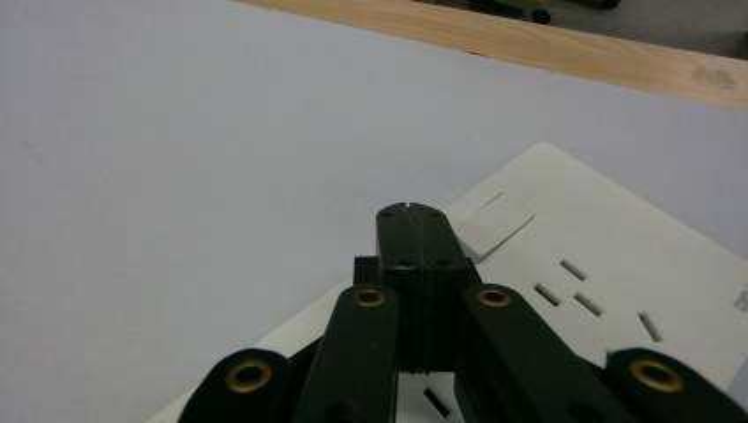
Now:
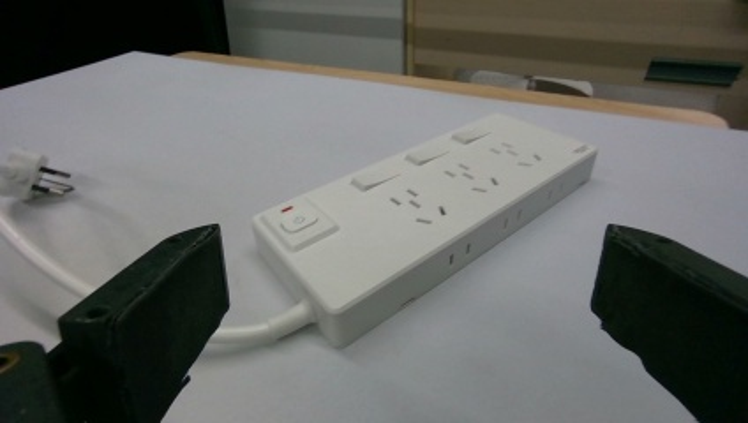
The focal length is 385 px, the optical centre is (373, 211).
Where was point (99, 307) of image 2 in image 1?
on the gripper
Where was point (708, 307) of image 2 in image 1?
on the gripper
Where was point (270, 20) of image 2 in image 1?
out of view
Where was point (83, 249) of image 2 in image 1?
out of view
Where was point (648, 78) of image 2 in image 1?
out of view
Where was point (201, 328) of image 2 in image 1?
on the gripper
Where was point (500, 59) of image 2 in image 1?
out of view
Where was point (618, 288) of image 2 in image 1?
on the gripper
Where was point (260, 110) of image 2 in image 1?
[113, 86]
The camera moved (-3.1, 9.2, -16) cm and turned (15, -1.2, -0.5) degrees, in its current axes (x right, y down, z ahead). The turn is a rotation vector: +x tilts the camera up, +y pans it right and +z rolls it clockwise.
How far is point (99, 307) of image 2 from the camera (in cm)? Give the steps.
Same point in image 1: it moves with the camera, so can't triangulate
Estimated depth ~ 5.9 cm
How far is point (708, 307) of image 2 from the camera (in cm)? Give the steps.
Same point in image 1: it moves with the camera, so can't triangulate
Estimated depth ~ 6.4 cm
